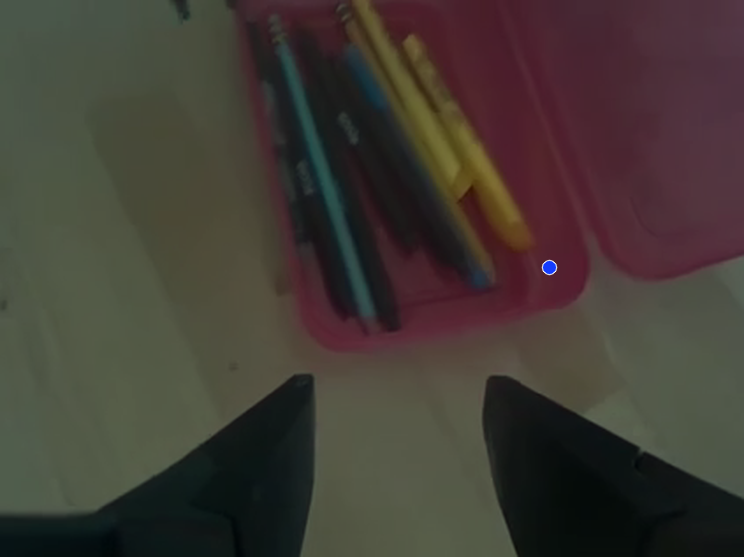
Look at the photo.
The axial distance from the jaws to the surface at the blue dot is 198 mm.
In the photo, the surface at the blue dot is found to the right of the gripper.
